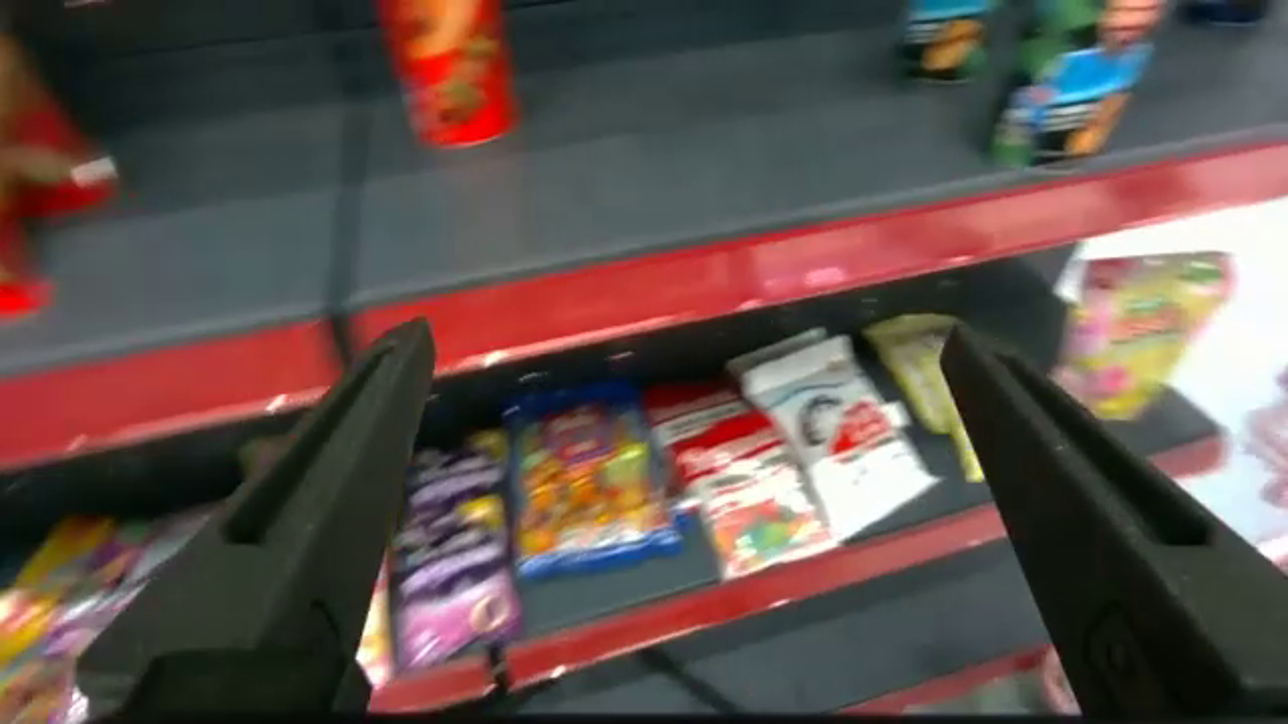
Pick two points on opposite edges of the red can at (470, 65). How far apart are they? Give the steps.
Actual span ≈ 7.2 cm
Edges: (401, 76), (509, 60)
Span in the image = √((509 − 401)² + (76 − 60)²) = 109 px
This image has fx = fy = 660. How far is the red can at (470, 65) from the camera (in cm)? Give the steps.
Distance = focal length × actual span ÷ span in the image = 660 × 7.2 ÷ 109 = 43.6 cm
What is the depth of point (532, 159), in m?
0.44
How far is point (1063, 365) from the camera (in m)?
0.77
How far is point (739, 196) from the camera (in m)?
0.39
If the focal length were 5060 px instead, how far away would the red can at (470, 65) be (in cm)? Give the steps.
Distance = focal length × actual span ÷ span in the image = 5060 × 7.2 ÷ 109 = 334.2 cm
